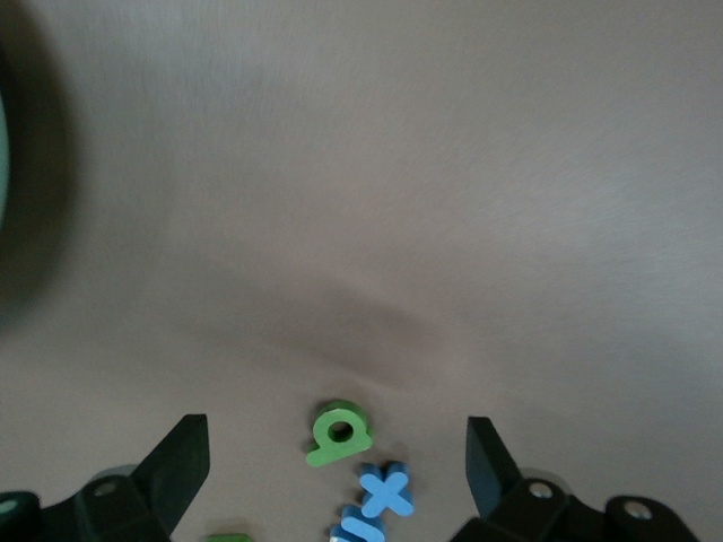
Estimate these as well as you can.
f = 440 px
TCP move to the blue cross letter @ <385, 491> (L/R, U/D, F/B):
right by 2.0 centimeters / down by 4.1 centimeters / forward by 3.5 centimeters
lens-to-green q-shaped letter @ <337, 433> distance:
20.4 centimeters
the green q-shaped letter @ <337, 433> lateral offset from jaws:
left by 0.3 centimeters
